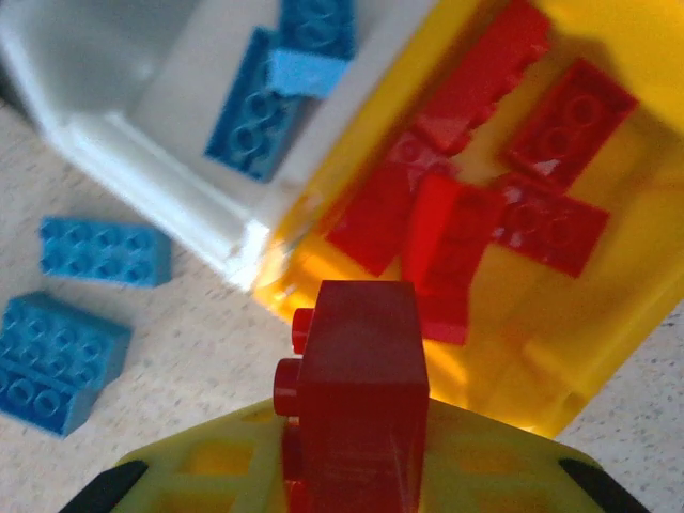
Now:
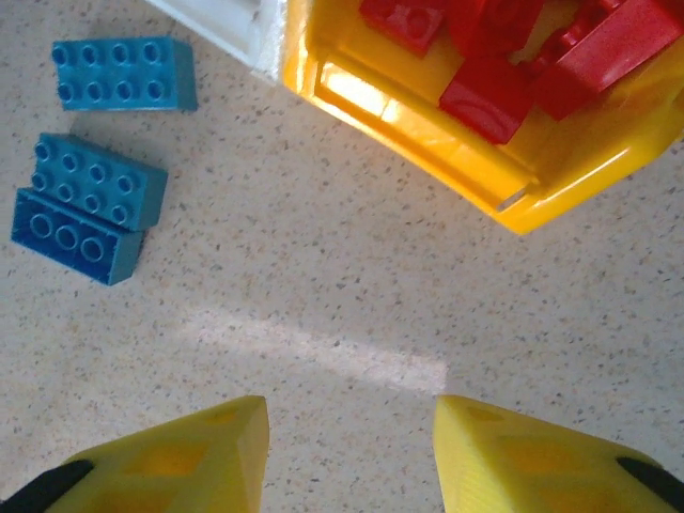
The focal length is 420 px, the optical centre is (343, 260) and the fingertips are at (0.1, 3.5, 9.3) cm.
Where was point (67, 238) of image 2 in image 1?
[21, 394]
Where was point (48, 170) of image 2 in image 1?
[15, 330]
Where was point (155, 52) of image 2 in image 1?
[140, 242]
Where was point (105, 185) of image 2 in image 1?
[71, 347]
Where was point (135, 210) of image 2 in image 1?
[99, 371]
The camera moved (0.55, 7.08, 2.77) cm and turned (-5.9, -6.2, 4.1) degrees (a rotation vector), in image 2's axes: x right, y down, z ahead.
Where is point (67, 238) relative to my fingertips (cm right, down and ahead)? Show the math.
Same point in image 1: (21, 394)
Lens distortion: small
Corrected for the turn = (21, 394) rotated by (5.9, 6.2, -4.1) degrees = (103, 359)
Parallax in y = 359 - 238 = 121 px
Pixels from centre = 359 - 260 = 99 px
Depth = (focal length * move down - pixels from centre * move ahead) / parallax = (420 * 7.08 - 99 * 2.77) / 121 = (2973.6 - 274.23) / 121 = 2699.37 / 121 = 22.3 cm
Right of the camera = (x - centre x) * depth / focal length = (67 - 343) * 22.3 / 420 = -14.7 cm
Down from the camera = (y - centre y) * depth / focal length = (238 - 260) * 22.3 / 420 = -1.2 cm
From the fingertips = (right, down, depth) - fingertips = (-14.7, -1.2, 22.3) - (0.1, 3.5, 9.3) = (-14.8, -4.7, 13.0) cm
If I closed now, would that point be between the fingertips? no
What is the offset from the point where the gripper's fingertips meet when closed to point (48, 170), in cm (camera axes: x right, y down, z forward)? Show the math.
Same point in image 1: (15, 330)
Lens distortion: small
Corrected for the turn = (15, 330) rotated by (5.9, 6.2, -4.1) degrees = (90, 302)
Parallax in y = 302 - 170 = 132 px
Pixels from centre = 302 - 260 = 42 px
Depth = (focal length * move down - pixels from centre * move ahead) / parallax = (420 * 7.08 - 42 * 2.77) / 132 = (2973.6 - 116.34) / 132 = 2857.26 / 132 = 21.6 cm
Right of the camera: about -15.4 cm
Down from the camera: about -4.7 cm
From the fingertips = (right, down, depth) - fingertips = (-15.4, -4.7, 21.6) - (0.1, 3.5, 9.3) = (-15.5, -8.2, 12.3) cm
If I closed now, would that point be between the fingertips? no
